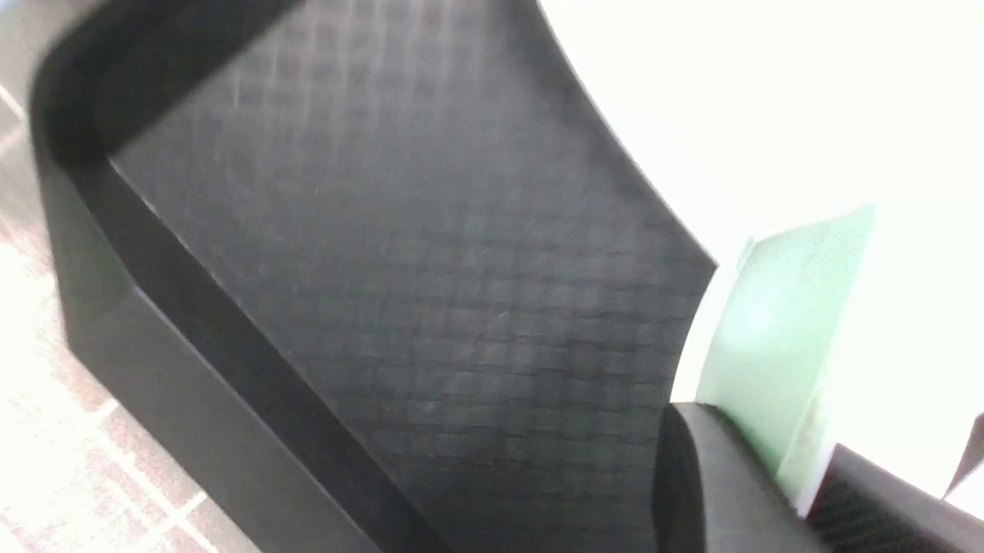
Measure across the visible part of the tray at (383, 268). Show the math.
Physical span ≈ 19.9 cm
Opposite edges: (54, 248), (699, 248)
Apparent span = 699 - 54 = 645 px
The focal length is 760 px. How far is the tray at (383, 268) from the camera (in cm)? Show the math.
Depth = focal length × physical span / apparent span = 760 × 19.9 / 645 = 23.4 cm
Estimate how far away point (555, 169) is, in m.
0.250
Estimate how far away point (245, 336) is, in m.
0.233
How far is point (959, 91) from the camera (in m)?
0.261
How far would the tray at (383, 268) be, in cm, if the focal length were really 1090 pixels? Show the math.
Depth = focal length × physical span / apparent span = 1090 × 19.9 / 645 = 33.6 cm
